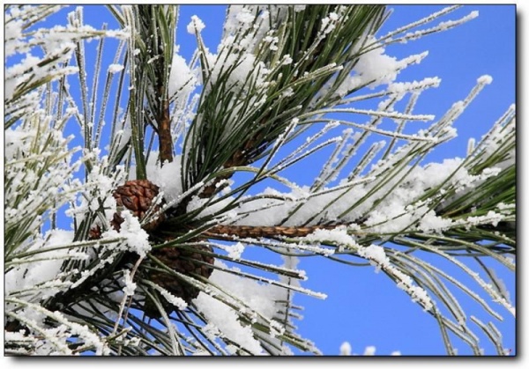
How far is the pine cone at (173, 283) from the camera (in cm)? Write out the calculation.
Edge pixels: (170, 247), (170, 312)
Real size: about 5.2 cm
Apparent size = 312 - 247 = 65 px
Focal length: about 2500 px
Distance = focal length * real size / apparent size = 2500 * 5.2 / 65 = 200.0 cm
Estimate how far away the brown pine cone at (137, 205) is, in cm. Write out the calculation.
Edge pixels: (112, 217), (163, 217)
Real size: about 4.0 cm
Apparent size = 163 - 112 = 51 px
Distance = focal length * real size / apparent size = 2500 * 4.0 / 51 = 196.1 cm
